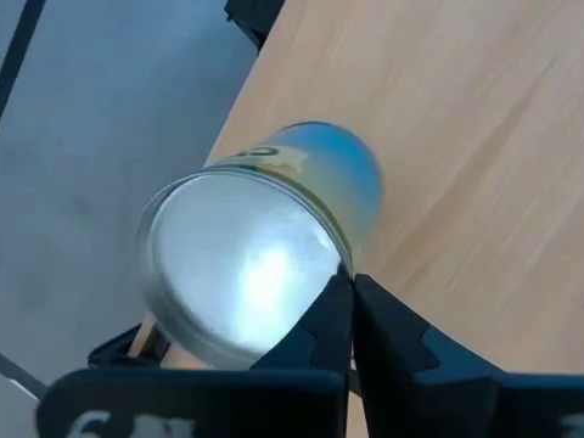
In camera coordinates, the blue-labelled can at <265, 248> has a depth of 4.8 inches.
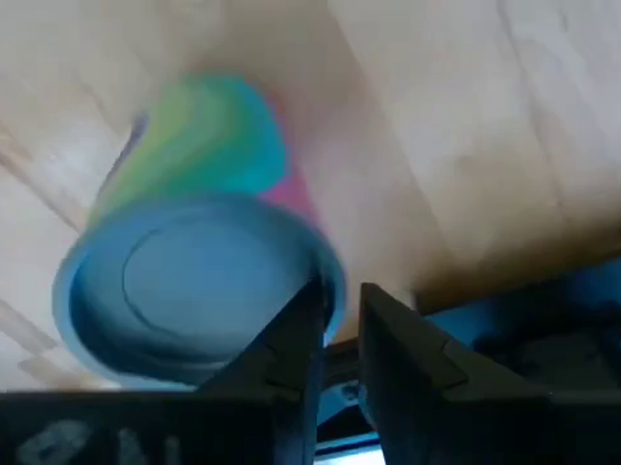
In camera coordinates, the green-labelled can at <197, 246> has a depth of 4.3 inches.
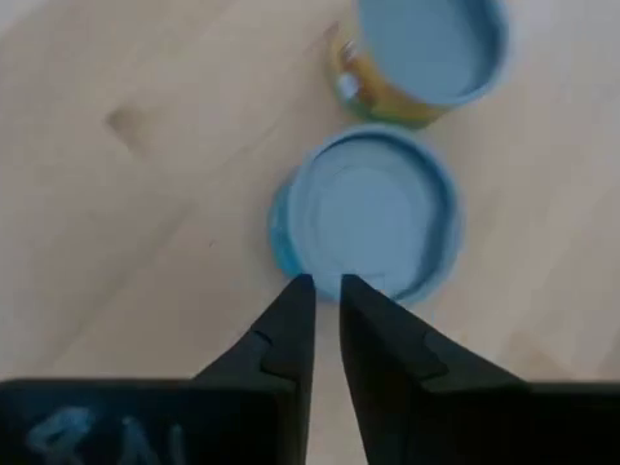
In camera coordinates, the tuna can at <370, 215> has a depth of 5.8 inches.
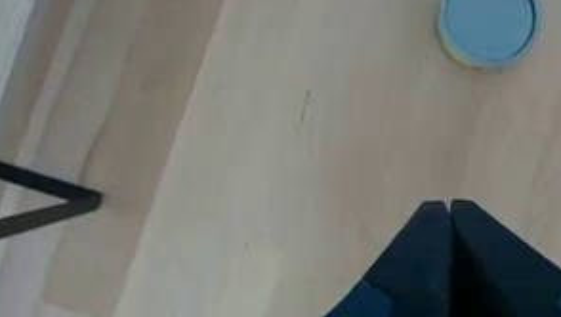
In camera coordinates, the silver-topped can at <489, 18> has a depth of 14.7 inches.
